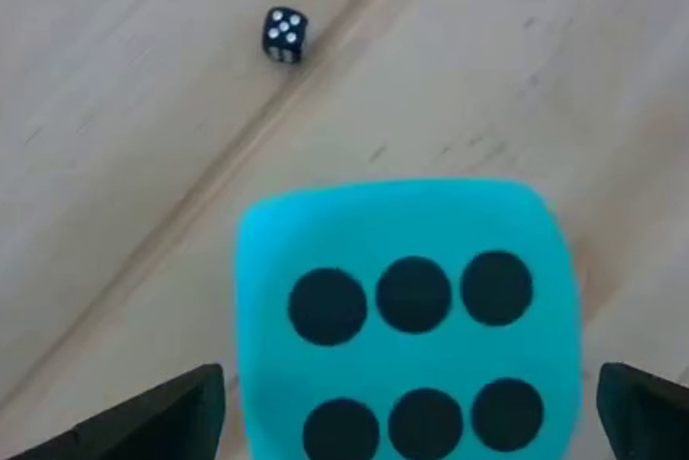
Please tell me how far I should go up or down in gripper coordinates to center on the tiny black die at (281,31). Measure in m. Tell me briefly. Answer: The gripper should go 0.077 m up.
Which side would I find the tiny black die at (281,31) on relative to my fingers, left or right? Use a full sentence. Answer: The lateral correction needed for the tiny black die at (281,31) is to the left.
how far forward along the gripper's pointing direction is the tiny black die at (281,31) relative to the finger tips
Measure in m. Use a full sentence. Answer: Depth-wise, along the approach, the tiny black die at (281,31) lies in front of the fingers by 0.096 m.
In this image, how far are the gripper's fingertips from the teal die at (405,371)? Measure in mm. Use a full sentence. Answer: The separation between the fingertips and the teal die at (405,371) measures 7 mm.
